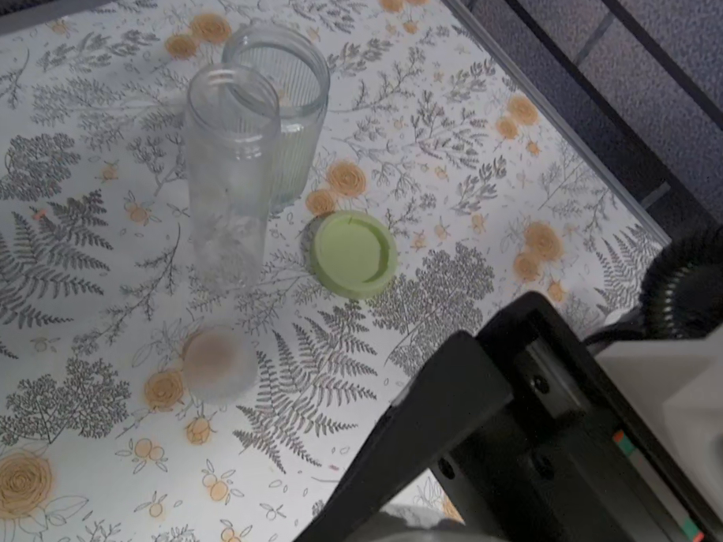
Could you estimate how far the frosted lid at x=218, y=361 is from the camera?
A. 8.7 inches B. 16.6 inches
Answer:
B.
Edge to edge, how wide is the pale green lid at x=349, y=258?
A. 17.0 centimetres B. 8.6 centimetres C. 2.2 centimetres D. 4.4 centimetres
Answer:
B.
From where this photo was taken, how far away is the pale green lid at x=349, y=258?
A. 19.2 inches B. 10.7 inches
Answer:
A.
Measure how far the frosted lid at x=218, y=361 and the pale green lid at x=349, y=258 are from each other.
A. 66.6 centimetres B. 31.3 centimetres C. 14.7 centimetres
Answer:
C.
